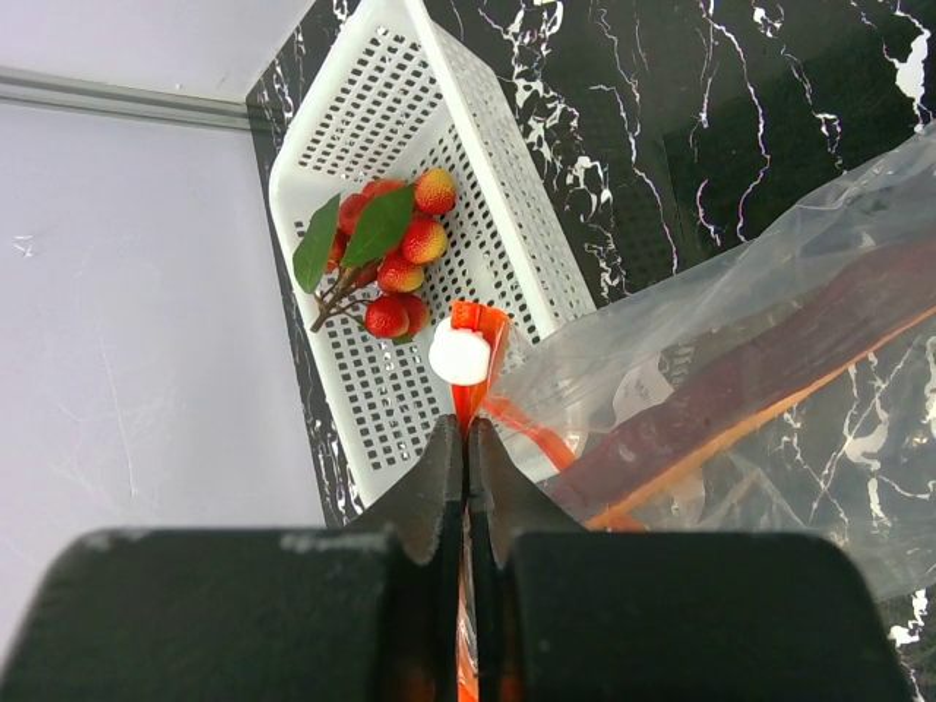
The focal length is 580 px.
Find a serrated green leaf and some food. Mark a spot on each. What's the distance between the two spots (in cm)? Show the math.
Serrated green leaf: at (310, 256), depth ≈ 45.0 cm
Food: at (433, 193), depth ≈ 47.0 cm
Gap across the image ≈ 11.0 cm
Depth gap = 47.0 - 45.0 = 2.0 cm
Total distance = √(gap across the image² + depth gap²) = √(11.0² + 2.0²) = 11.2 cm
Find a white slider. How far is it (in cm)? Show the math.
Position in the image: (459, 351)
Opposite edges: (448, 380), (472, 332)
Span in the image = √((472 - 448)² + (380 - 332)²) = 54 px
Actual span ≈ 1.3 cm
Depth = focal length × actual span / span in the image = 580 × 1.3 / 54 = 14.0 cm
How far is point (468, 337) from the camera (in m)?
0.135
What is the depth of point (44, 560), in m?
0.629
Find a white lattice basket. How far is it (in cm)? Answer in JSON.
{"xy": [401, 103], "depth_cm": 47.4}
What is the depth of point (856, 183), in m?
0.287
